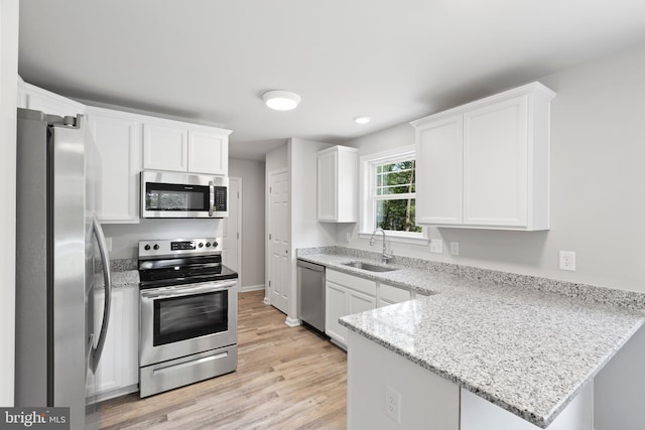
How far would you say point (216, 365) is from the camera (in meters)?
2.61

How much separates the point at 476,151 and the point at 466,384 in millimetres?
1759

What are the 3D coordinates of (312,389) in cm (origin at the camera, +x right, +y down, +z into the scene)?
(-8, 140, 244)

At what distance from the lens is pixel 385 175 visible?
12.1ft

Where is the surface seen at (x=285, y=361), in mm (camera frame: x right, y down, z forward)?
(-352, 1397, 2898)

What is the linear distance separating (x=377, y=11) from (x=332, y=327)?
112 inches

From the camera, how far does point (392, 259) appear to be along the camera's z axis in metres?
3.32

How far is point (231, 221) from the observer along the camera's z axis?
5230mm

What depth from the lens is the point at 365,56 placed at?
1912mm

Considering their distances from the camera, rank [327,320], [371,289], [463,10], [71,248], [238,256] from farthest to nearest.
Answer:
[238,256] → [327,320] → [371,289] → [463,10] → [71,248]

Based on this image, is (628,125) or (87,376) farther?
(628,125)

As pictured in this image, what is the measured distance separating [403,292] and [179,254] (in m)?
2.13

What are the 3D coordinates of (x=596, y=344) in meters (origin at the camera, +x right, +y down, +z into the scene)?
(1.14, 0.54, 1.27)

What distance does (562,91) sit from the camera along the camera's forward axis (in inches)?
81.0

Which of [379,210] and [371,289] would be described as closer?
[371,289]

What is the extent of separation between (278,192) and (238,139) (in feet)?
3.08

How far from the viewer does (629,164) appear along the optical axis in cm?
177

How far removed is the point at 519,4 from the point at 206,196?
105 inches

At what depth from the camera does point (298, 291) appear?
383 centimetres

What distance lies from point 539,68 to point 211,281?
9.58ft

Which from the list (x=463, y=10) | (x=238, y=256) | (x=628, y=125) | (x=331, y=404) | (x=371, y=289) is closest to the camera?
(x=463, y=10)

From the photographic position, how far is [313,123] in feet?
10.7

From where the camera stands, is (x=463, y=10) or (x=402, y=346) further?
(x=463, y=10)
